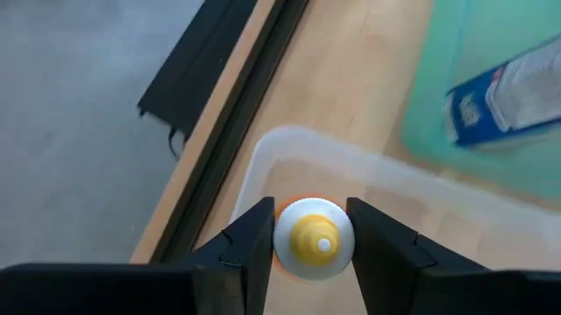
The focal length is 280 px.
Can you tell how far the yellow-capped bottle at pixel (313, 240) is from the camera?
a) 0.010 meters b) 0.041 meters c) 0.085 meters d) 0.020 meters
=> c
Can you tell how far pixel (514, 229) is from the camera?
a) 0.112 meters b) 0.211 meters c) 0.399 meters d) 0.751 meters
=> b
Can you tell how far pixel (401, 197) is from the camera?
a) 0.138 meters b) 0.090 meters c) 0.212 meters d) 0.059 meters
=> c
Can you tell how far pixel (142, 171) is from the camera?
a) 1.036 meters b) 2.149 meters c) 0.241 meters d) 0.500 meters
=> a
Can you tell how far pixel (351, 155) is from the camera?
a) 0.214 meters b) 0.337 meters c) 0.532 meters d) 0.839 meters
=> a
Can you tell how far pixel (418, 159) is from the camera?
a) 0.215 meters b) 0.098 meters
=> a
